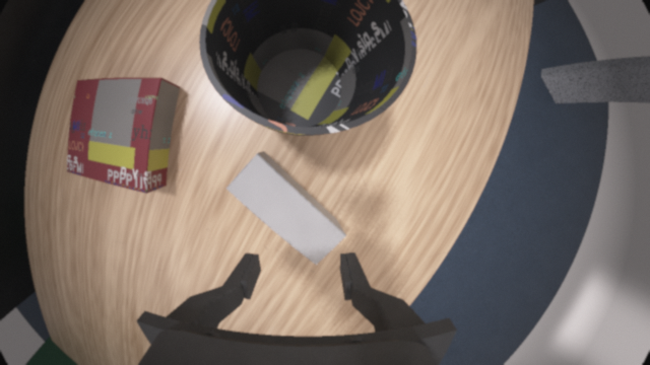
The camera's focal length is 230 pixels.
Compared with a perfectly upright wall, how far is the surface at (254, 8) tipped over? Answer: 2 degrees
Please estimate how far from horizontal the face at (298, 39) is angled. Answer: 83 degrees
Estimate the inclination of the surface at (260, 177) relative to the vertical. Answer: 90 degrees
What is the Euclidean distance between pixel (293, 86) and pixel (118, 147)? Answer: 6 inches
